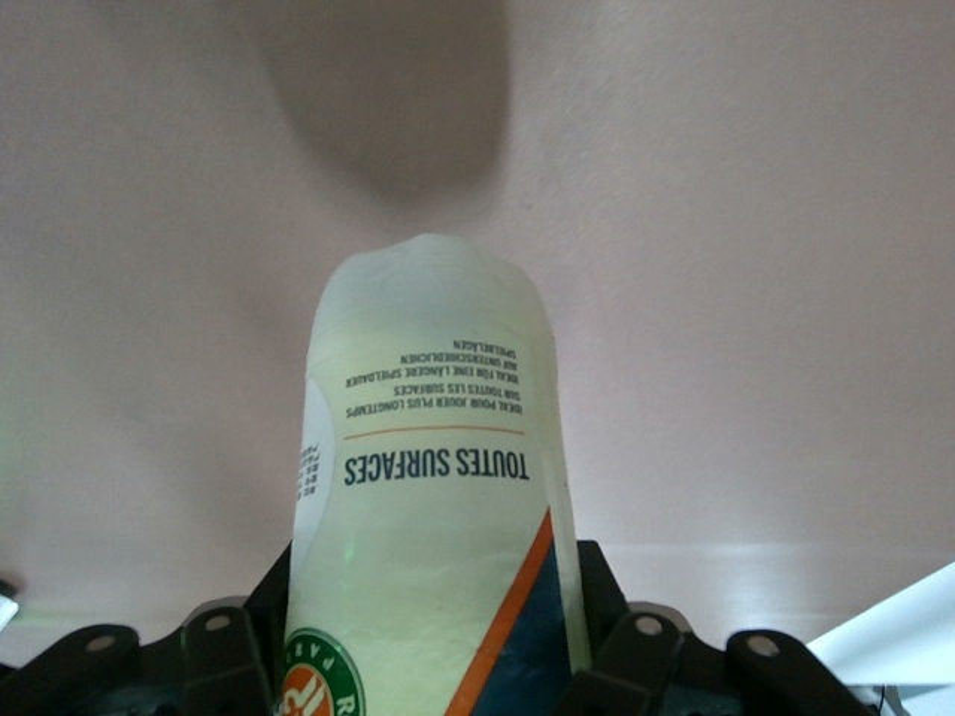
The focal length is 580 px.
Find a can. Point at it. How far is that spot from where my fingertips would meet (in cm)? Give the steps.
Where the fingertips would meet: pixel (445, 583), depth ≈ 16.4 cm
Can: pixel (433, 479), depth ≈ 12.0 cm
Ahead = object depth − fingertip depth = 12.0 − 16.4 = -4.4 cm
Right of the fingertips ≈ 0.0 cm
Down from the fingertips ≈ -3.8 cm
Total distance = √(ahead² + right² + down²) = √((-4.4)² + 0.0² + (-3.8)²) = 5.8 cm
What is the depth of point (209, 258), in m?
0.24
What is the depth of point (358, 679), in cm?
10.5
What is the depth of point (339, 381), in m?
0.14
